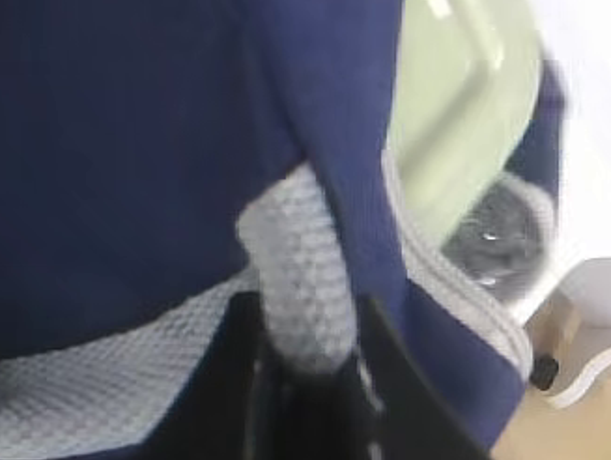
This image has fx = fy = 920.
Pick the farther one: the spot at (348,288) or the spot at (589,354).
The spot at (589,354) is more distant.
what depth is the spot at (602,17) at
19.9 inches, roughly.
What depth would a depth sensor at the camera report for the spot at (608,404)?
The spot at (608,404) sits about 63.1 inches away.
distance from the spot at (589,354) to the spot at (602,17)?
42.1 inches
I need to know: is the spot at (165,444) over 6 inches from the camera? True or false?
false
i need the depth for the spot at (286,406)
Estimated at 4.0 inches.
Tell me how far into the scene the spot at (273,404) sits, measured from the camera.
The depth is 3.8 inches.
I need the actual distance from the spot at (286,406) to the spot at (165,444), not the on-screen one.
Roughly 0.8 inches.
